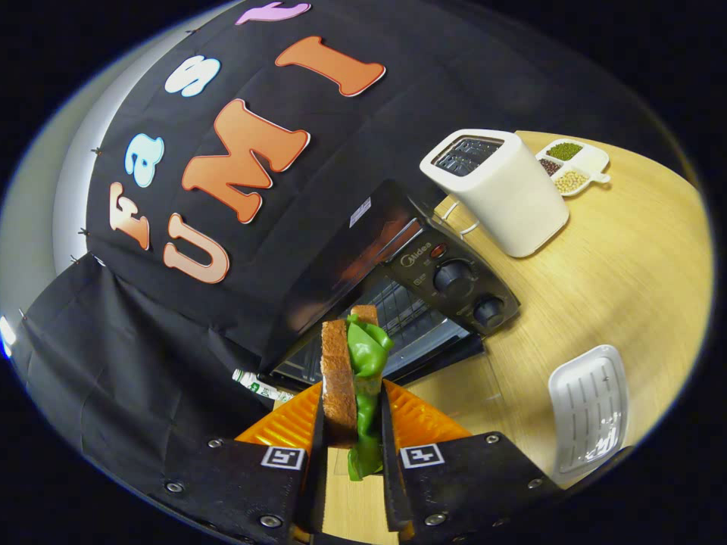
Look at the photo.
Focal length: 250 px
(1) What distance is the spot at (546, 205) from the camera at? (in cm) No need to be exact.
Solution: Depth: 22 cm.
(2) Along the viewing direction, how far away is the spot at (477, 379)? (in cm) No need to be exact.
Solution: Somewhere near 24 cm.
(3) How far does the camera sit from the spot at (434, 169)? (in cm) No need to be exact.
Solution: The depth is 33 cm.
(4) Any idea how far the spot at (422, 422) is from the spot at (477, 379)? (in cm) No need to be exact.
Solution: Around 20 cm, point to point.
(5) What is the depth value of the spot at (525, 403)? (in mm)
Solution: I'd estimate 181 mm.
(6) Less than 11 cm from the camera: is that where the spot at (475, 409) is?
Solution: nope
